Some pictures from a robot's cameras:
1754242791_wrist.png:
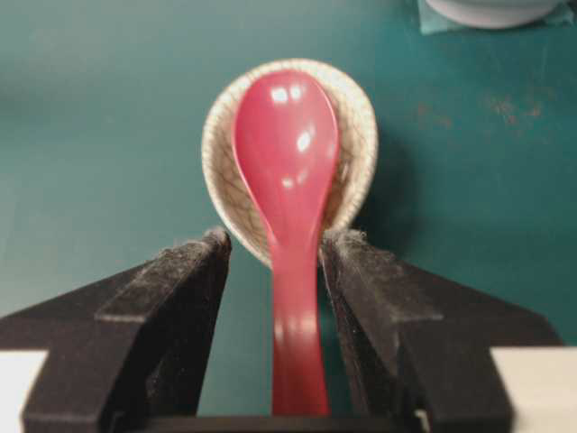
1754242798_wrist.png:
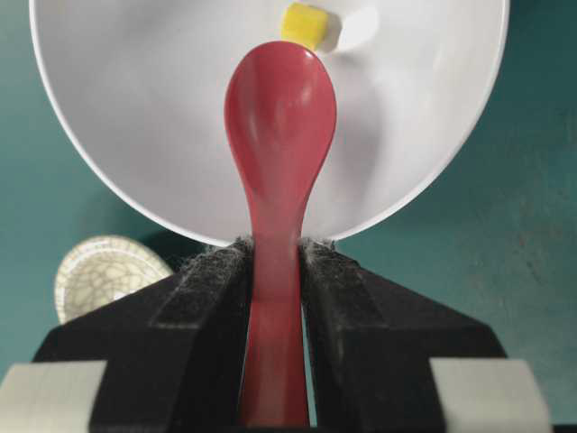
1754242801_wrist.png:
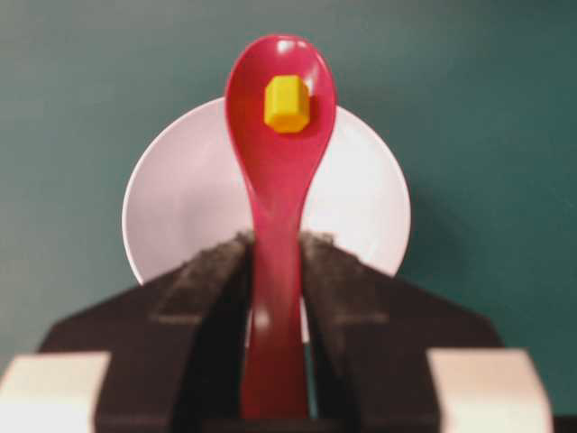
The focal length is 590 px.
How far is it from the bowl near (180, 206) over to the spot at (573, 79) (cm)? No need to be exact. about 31 cm
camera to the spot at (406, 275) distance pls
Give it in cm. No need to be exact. about 37 cm
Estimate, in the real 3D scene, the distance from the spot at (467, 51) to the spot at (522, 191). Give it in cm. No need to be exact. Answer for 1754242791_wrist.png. about 8 cm
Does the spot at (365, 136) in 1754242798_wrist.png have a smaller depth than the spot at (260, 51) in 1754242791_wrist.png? yep
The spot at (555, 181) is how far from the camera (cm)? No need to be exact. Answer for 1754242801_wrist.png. about 40 cm
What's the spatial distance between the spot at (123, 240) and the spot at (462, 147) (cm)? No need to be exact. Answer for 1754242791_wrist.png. about 14 cm
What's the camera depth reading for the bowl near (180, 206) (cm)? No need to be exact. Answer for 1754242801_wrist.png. about 36 cm
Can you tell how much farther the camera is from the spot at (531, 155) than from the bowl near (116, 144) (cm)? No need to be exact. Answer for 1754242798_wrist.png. about 5 cm
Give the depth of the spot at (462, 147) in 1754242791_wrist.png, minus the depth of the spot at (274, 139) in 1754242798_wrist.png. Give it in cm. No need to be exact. 6 cm
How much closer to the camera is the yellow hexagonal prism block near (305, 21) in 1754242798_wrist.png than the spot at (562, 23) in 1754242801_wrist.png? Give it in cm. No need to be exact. 26 cm
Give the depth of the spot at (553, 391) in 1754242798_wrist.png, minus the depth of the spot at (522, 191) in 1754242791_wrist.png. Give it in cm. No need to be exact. 6 cm
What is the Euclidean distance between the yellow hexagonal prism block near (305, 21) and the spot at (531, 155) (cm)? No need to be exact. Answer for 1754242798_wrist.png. about 11 cm
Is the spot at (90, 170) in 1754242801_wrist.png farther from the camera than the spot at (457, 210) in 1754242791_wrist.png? yep
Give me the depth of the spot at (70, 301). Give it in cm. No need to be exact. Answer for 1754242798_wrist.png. about 24 cm
